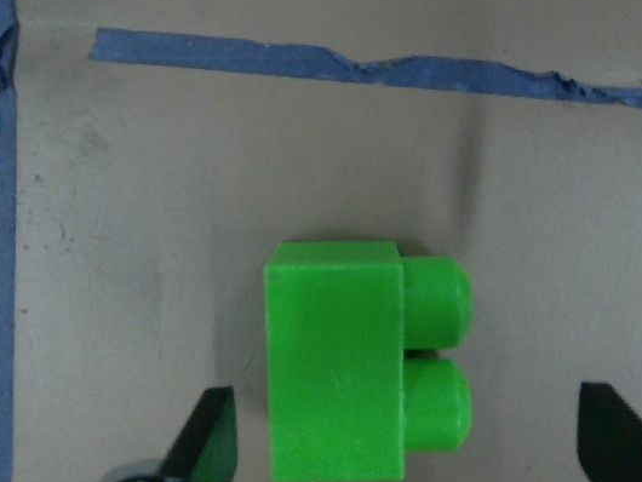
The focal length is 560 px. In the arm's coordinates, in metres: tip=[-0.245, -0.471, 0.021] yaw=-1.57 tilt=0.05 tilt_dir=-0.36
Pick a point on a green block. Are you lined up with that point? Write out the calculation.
Green block: pixel (353, 403)
Going straight down, the gripper lands at: (404, 399)
Error right in the picture ≈ -0.014 m
Error up in the picture ≈ 0.002 m
Picture right, in the arm's axes = (cos(yaw), sin(yaw)) = (cos(-1.57), sin(-1.57)) = (0.001, -1.000)
Picture up, in the arm's axes = (-sin(yaw), cos(yaw)) = (1.000, 0.001)
Move = error right × picture right + error up × picture up = -0.014 × (0.001, -1.000) + 0.002 × (1.000, 0.001) = (0.002, 0.014) m
Goal = tip + move = (-0.245, -0.471) + (0.002, 0.014) = (-0.243, -0.457) m
Length of the move = √(0.002² + 0.014²) = 0.014 m
Lined up (within 0.02 m)? 0.014 < 0.02, so yes
